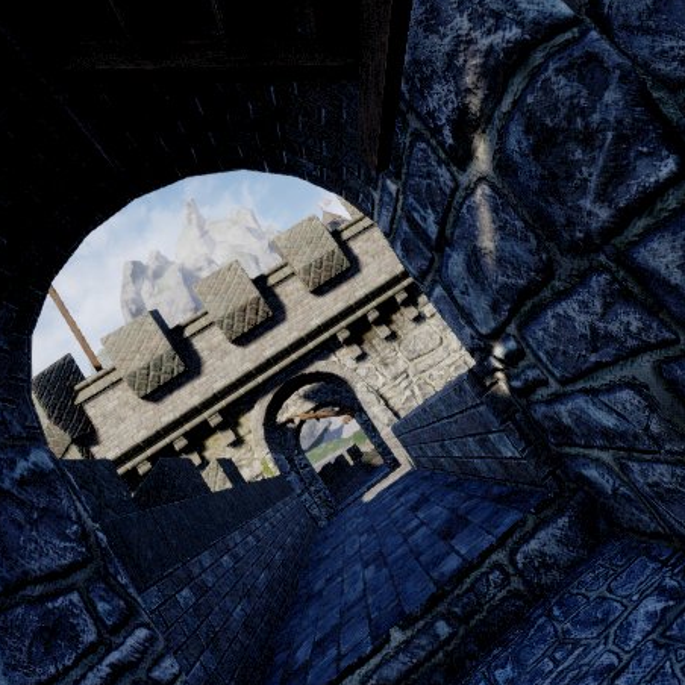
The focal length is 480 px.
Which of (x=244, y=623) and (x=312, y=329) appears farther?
(x=312, y=329)

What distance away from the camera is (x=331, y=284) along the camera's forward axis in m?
13.7

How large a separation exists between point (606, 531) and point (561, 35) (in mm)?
3088

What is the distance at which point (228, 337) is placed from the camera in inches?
516

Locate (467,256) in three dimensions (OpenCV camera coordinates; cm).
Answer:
(73, -50, 273)

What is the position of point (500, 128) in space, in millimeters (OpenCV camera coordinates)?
(626, -844, 1814)

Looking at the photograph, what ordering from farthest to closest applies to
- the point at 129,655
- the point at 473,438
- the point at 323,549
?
the point at 323,549 > the point at 473,438 > the point at 129,655

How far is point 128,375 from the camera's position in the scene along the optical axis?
12.7 m

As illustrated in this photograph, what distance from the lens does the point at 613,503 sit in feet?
9.66

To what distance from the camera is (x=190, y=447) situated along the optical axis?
1311cm

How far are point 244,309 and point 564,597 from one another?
11.1 meters

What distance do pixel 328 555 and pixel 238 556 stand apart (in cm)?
261

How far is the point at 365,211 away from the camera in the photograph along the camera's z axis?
12.6ft

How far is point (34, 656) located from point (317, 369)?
11291mm

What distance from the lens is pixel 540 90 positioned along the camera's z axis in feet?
5.24

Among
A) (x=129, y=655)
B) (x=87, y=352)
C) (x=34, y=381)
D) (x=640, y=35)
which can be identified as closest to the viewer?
(x=640, y=35)

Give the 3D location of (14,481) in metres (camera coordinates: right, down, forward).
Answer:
(-1.82, 0.77, 2.99)

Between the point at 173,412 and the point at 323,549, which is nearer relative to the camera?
the point at 323,549

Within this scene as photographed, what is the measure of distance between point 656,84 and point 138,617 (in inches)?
157

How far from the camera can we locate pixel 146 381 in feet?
42.1

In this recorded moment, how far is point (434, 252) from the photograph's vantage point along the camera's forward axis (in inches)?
123

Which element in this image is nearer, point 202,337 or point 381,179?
point 381,179

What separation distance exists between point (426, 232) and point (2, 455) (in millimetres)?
2809
